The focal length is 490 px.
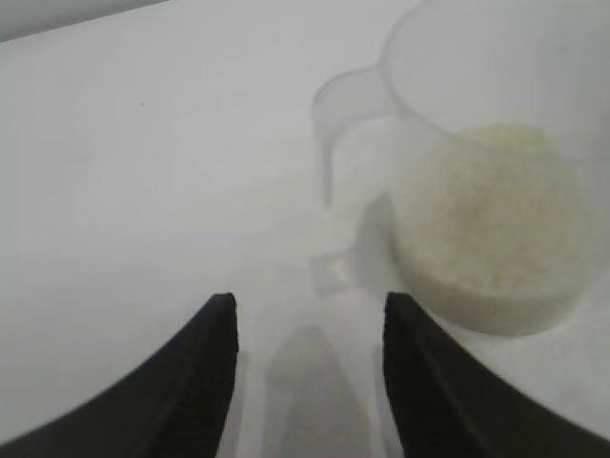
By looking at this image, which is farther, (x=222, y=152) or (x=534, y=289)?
(x=222, y=152)

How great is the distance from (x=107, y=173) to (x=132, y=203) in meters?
0.026

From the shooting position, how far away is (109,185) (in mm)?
218

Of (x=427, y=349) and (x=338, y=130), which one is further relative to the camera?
(x=338, y=130)

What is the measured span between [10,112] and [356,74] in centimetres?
18.5

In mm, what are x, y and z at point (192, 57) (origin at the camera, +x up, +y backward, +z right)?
(91, -281, -69)

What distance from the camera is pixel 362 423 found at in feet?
0.467

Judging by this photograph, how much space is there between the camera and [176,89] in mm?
262

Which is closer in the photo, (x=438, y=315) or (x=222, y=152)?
(x=438, y=315)

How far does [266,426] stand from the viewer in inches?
5.68

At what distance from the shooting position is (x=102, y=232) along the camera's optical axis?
0.200 m

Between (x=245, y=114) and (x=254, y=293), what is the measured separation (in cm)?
10.4

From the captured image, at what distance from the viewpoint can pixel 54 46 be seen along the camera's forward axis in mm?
308

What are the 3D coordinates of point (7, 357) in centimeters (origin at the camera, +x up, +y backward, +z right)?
(-4.7, -16.9, -10.4)

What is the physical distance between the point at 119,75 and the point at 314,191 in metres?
0.149

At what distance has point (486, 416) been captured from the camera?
0.237 feet

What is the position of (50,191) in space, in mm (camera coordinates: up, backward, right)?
(12, -220, -116)

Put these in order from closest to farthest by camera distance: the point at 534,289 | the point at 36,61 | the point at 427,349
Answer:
the point at 427,349 < the point at 534,289 < the point at 36,61

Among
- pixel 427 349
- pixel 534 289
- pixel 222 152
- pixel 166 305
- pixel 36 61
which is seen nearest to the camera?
pixel 427 349

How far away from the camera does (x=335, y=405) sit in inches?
5.75

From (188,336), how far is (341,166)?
12.8 cm

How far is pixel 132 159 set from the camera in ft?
0.748

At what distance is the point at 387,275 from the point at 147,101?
0.162 metres
